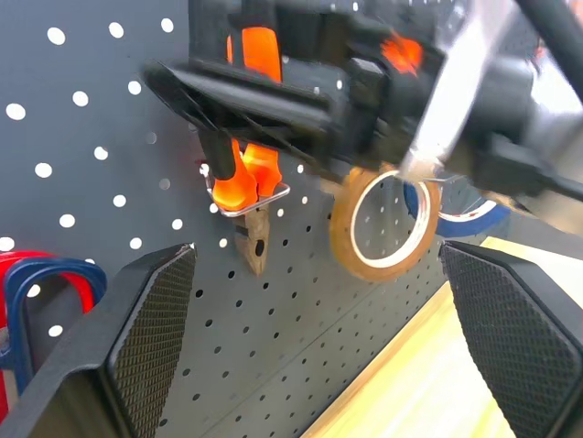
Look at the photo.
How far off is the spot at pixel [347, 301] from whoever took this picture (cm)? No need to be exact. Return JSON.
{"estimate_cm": 34}
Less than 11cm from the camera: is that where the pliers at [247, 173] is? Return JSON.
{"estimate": false}
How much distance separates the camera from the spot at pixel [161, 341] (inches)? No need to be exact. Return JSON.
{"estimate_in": 3}
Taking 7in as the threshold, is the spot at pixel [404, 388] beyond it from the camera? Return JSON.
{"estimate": true}
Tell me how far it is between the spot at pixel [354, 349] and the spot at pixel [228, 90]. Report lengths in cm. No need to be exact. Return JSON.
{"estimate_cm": 32}
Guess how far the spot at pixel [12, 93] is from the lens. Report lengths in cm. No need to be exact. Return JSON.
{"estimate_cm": 14}
